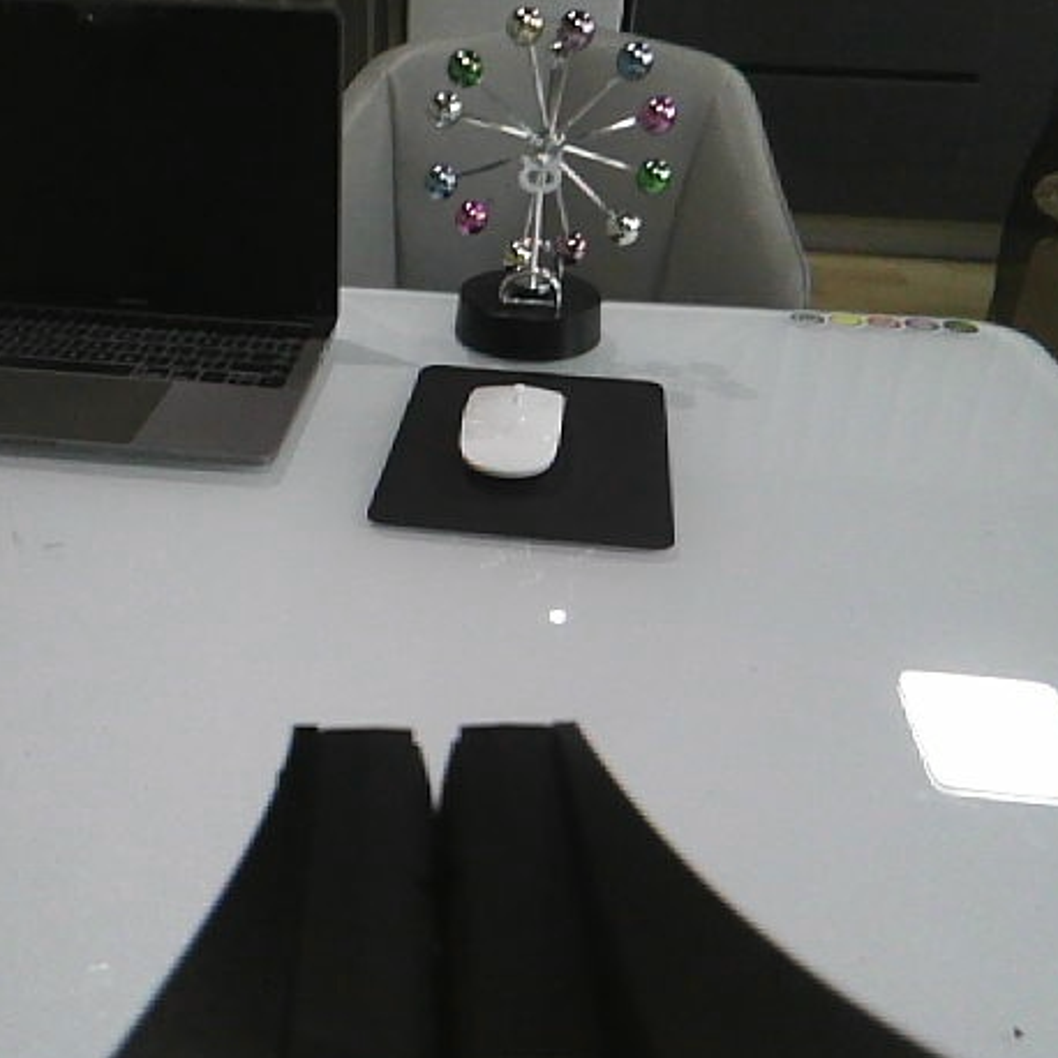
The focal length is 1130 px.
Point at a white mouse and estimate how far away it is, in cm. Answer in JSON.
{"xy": [509, 421], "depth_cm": 66.3}
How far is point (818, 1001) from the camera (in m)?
0.076
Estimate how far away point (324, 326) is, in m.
0.817
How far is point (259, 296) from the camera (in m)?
0.828
